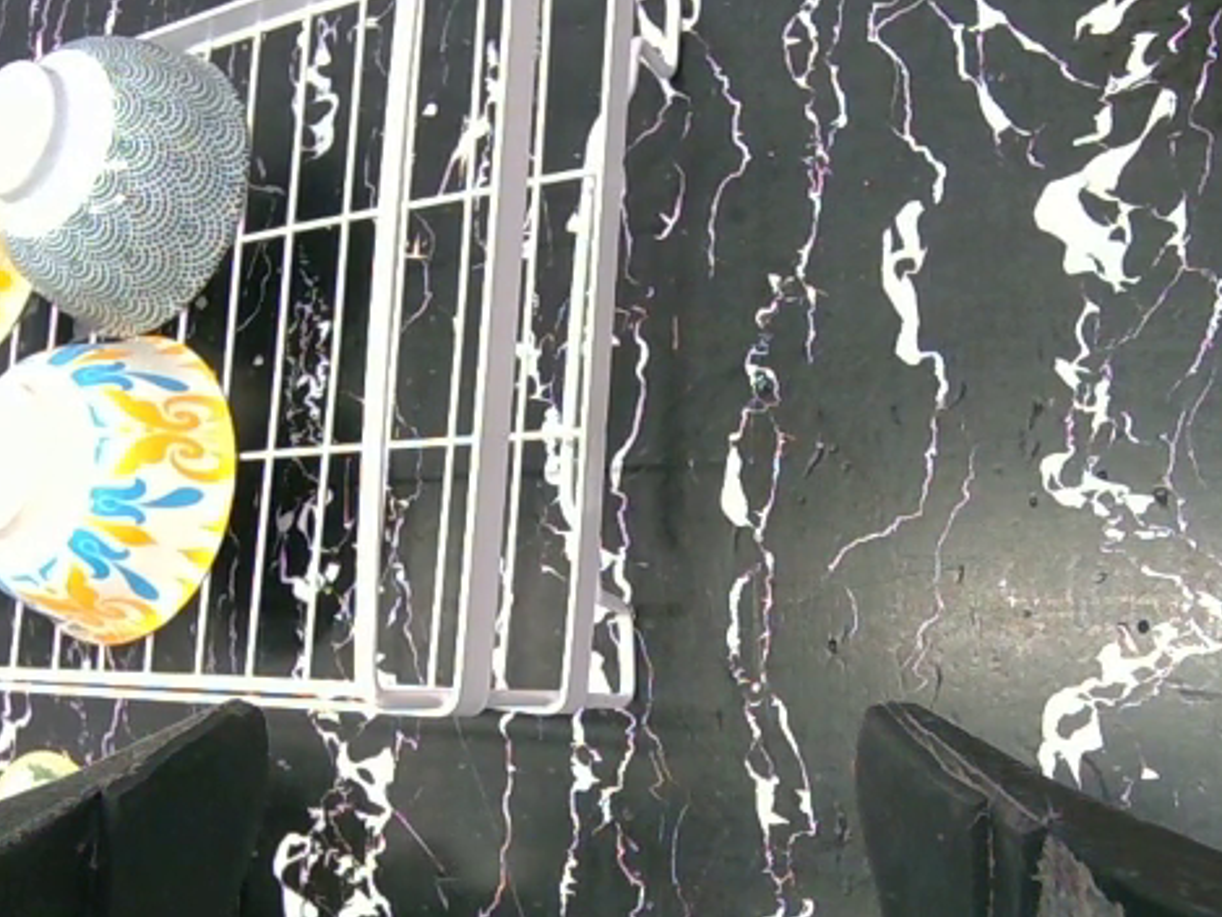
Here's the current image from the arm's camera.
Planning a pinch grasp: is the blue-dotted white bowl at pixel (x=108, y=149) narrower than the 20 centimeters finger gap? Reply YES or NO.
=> YES
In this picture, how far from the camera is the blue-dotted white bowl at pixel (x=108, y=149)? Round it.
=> The estimated depth of the blue-dotted white bowl at pixel (x=108, y=149) from the camera is 35 centimeters.
